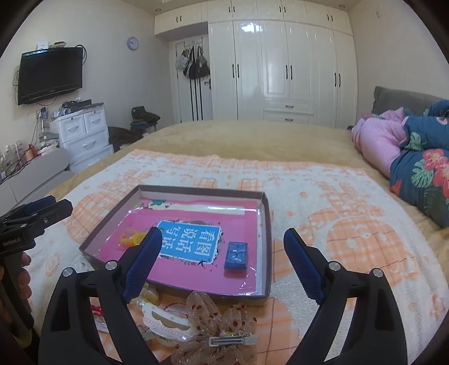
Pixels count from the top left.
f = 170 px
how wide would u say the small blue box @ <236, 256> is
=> 0.029 meters
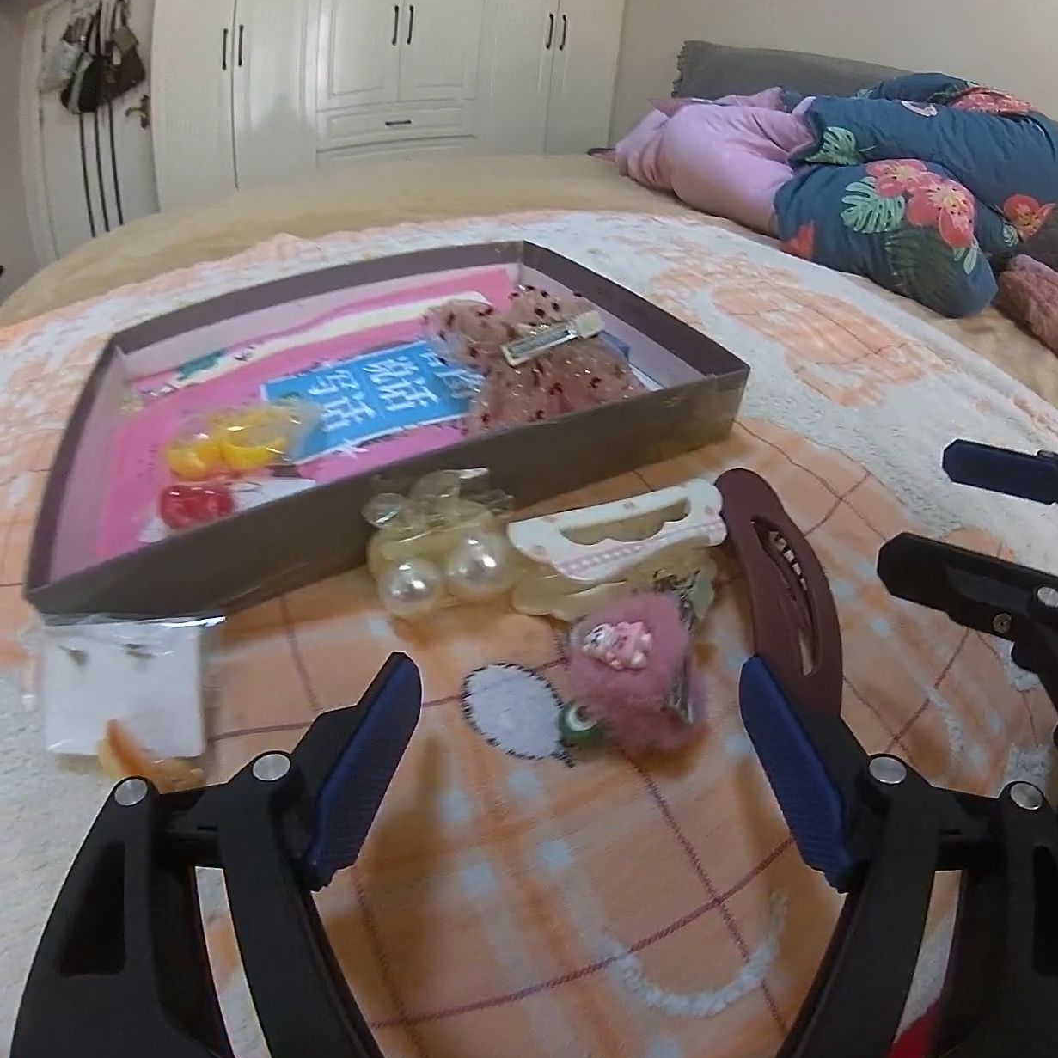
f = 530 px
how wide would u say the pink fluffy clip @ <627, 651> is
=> 0.026 meters
